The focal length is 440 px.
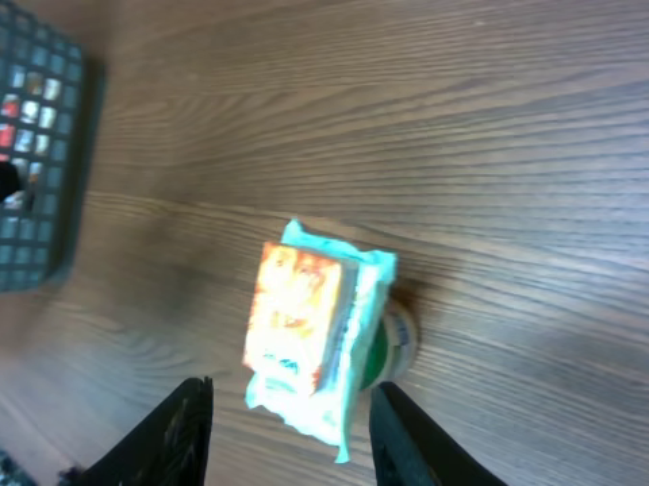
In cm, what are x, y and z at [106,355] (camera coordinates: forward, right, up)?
(54.0, -27.9, -14.4)

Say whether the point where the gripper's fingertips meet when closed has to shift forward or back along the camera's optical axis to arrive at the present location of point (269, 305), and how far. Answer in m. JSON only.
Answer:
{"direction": "forward", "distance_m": 0.152}

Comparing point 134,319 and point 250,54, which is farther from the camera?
point 134,319

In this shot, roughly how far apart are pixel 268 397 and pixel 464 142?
22.9 centimetres

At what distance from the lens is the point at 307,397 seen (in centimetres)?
23.9

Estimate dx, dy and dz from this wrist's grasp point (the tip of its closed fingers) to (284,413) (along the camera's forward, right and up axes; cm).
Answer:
(16.9, -1.7, -6.9)

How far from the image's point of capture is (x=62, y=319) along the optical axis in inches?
23.72

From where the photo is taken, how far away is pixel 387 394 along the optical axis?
8.5 cm

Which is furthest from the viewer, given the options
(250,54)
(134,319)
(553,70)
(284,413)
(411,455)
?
(134,319)

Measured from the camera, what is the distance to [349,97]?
390mm

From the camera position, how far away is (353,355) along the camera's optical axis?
250mm

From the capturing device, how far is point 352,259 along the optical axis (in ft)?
0.813

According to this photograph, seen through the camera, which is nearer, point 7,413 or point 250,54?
point 250,54

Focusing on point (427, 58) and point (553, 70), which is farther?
point (427, 58)

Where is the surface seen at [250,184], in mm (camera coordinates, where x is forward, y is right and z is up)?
(441, -75, 59)

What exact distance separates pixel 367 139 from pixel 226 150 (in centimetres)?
16.5

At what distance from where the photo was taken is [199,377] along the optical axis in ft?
1.485

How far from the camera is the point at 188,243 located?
0.479 meters

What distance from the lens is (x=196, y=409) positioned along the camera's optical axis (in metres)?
0.083

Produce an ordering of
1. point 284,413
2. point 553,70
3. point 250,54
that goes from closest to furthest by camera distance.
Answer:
point 284,413
point 553,70
point 250,54

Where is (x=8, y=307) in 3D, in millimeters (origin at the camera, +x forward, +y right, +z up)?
(696, -529, -108)

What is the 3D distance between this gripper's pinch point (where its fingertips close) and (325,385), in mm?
154

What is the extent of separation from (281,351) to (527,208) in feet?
0.634

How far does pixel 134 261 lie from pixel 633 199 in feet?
1.620

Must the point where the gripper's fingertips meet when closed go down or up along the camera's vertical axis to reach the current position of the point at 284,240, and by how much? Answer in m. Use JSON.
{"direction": "up", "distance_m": 0.036}

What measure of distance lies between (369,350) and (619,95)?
225mm

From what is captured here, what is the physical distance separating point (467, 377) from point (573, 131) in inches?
7.13
